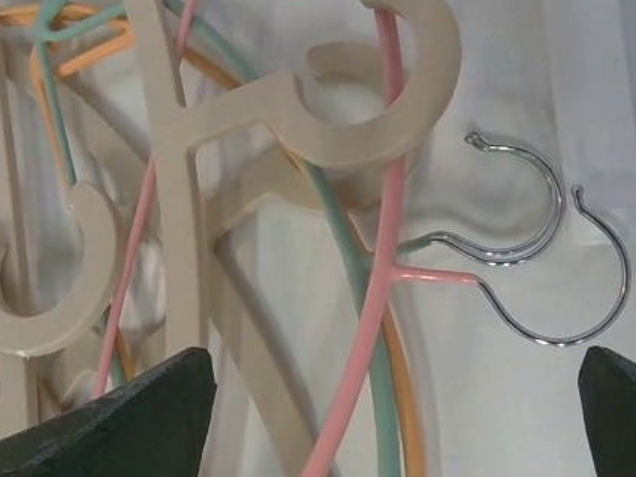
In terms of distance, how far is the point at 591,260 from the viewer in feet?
0.799

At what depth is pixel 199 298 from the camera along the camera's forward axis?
253 millimetres

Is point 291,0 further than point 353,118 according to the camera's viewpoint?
Yes

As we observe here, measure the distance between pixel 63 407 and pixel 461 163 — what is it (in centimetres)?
20.5

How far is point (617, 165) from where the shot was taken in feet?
0.747

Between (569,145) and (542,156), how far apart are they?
22 mm

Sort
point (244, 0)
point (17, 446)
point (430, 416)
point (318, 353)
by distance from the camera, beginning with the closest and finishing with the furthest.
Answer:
point (17, 446), point (430, 416), point (318, 353), point (244, 0)

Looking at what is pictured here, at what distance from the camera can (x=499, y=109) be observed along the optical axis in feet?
0.885

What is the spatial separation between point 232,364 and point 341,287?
5.8 cm

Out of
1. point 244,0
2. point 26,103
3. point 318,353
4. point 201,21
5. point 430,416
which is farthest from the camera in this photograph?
point 26,103

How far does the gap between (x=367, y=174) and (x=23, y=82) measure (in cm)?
18.6

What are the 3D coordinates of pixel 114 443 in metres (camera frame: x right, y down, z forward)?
(-0.030, 0.031, 0.099)

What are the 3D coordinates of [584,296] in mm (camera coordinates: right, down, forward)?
(105, 23, 242)

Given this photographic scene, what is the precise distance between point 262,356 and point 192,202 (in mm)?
69

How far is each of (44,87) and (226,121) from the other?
0.120m

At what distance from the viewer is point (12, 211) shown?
1.033 ft

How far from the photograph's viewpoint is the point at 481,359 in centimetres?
24.9

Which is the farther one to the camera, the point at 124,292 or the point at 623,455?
the point at 124,292

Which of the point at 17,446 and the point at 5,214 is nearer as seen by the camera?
the point at 17,446

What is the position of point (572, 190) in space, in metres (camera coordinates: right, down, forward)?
(0.091, -0.017, 0.222)

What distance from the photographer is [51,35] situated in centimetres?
33.1

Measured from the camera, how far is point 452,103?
0.277m

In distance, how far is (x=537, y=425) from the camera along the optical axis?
237 mm
